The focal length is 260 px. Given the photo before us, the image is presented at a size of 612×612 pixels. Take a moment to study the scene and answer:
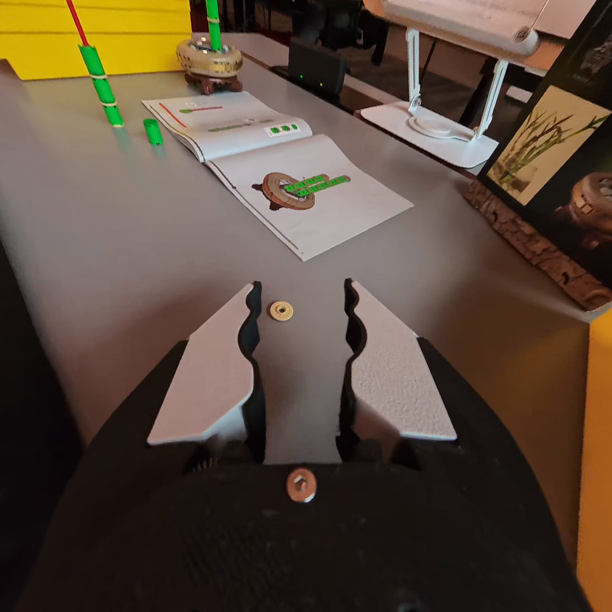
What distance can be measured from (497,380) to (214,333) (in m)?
0.203

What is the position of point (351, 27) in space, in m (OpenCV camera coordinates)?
(0.393, -2.390, 2.207)

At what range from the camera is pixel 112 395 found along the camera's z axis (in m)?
0.150

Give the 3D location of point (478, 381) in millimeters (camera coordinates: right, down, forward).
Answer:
(126, 55, 187)

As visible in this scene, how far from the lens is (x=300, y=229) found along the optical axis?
259 mm

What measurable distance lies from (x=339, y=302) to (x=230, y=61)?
44.5cm

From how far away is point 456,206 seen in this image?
0.324m

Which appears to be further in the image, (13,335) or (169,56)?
(169,56)

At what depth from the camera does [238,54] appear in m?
0.412

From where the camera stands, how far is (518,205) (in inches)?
10.89

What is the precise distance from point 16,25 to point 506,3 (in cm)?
59.7

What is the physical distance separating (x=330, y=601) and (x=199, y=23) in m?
4.373

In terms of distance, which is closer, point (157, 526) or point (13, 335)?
point (157, 526)

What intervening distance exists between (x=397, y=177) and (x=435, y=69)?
17.007 feet

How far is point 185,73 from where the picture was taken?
1.519 feet

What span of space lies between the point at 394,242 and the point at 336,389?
17.1 cm

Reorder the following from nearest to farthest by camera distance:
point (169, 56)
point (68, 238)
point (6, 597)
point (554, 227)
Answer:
point (6, 597)
point (68, 238)
point (554, 227)
point (169, 56)

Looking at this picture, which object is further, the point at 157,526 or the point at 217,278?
the point at 217,278

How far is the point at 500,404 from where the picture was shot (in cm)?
17.9

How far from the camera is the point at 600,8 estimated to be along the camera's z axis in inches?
7.99

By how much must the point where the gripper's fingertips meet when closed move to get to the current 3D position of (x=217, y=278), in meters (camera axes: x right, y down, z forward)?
(-0.071, -0.010, 0.057)

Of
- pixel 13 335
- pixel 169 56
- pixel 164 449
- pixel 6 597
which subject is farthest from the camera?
pixel 169 56

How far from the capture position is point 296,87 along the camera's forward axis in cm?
51.0

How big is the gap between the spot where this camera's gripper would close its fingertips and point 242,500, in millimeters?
117

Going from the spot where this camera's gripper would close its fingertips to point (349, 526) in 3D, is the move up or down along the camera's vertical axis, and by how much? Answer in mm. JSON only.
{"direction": "down", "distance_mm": 52}

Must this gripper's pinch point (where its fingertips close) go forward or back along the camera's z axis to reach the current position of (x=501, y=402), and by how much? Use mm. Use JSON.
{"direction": "forward", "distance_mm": 26}

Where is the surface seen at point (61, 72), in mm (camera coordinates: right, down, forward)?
(-369, -351, 387)
